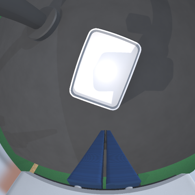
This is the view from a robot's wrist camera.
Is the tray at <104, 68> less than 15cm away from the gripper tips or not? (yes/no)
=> Yes
